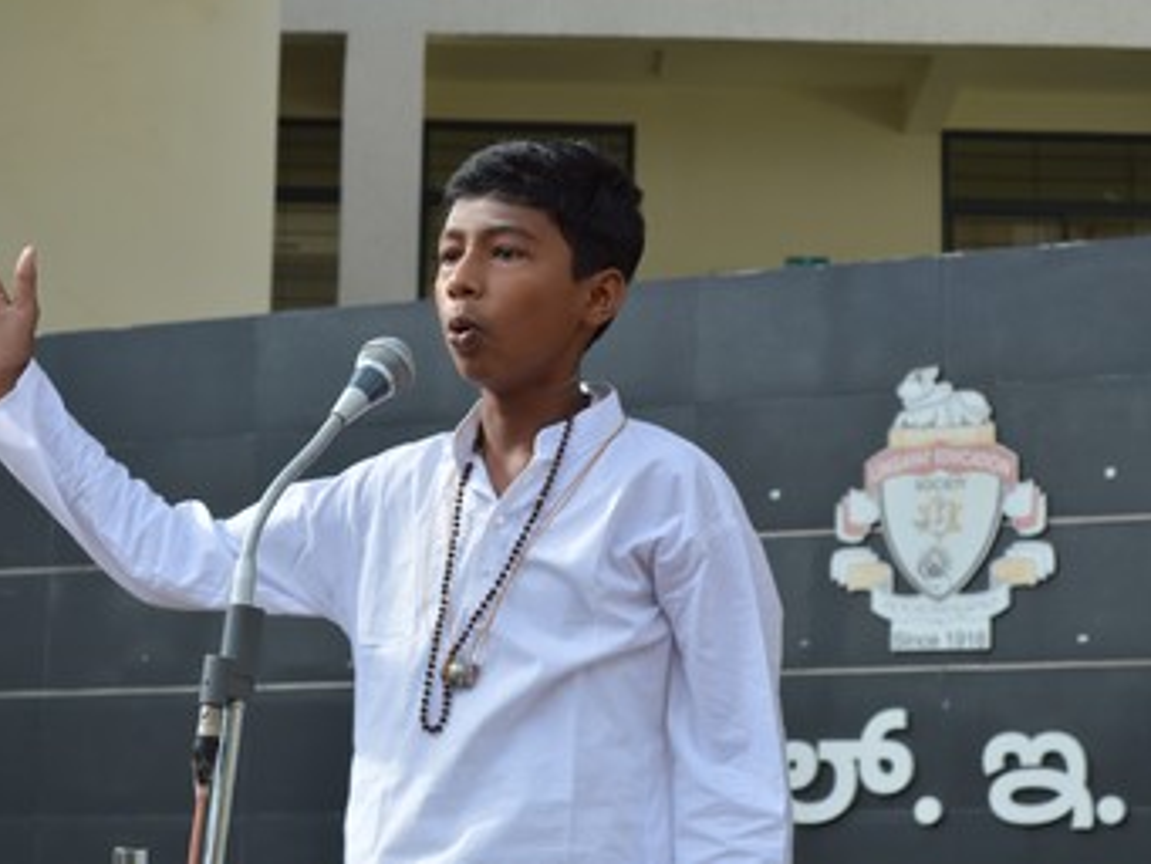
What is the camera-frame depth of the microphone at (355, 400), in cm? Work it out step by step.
Opposite edges: (404, 340), (229, 602)
True size across the line of sight ≈ 39.8 cm
Size in the image = sqrt((404 - 229)^2 + (602 - 340)^2) = 315 px
Focal length ≈ 3090 px
Distance from the camera = focal length * true size / size in the image = 3090 * 39.8 / 315 = 390.4 cm
